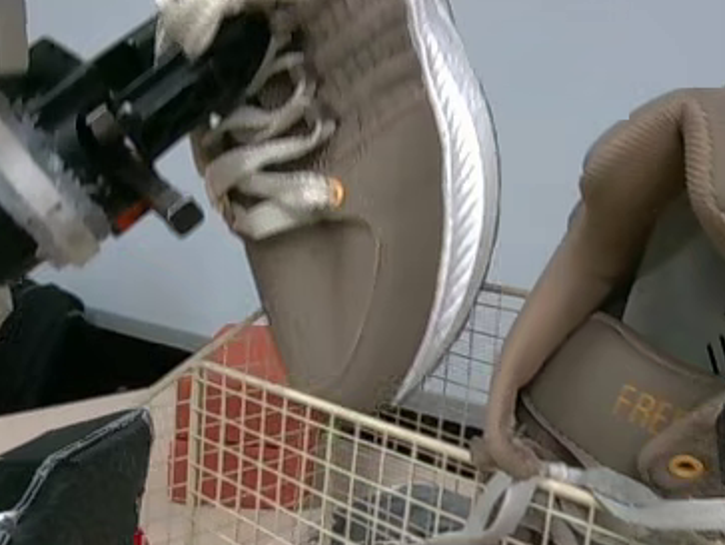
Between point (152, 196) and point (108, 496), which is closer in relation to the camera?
point (108, 496)

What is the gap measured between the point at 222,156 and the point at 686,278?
5.84 inches

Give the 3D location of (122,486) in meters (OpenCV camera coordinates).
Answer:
(-0.028, 0.025, 0.089)

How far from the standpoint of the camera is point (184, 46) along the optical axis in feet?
0.79

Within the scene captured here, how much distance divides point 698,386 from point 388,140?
11.0cm

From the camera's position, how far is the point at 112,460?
86 mm

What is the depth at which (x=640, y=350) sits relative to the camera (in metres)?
0.20

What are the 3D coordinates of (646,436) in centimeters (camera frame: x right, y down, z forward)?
(7.3, 4.2, 19.8)

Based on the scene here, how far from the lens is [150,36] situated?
251 mm

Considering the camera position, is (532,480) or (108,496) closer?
(108,496)

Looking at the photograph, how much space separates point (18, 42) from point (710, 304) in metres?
0.20

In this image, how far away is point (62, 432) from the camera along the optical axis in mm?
84

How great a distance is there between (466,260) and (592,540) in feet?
0.28

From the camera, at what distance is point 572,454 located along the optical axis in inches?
8.06

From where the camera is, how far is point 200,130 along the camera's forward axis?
258mm

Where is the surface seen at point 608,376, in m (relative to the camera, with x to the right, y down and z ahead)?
(0.065, 0.028, 0.204)

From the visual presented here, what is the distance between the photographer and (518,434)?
0.20 metres

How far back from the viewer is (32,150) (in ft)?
0.73

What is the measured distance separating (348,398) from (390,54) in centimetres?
10.5
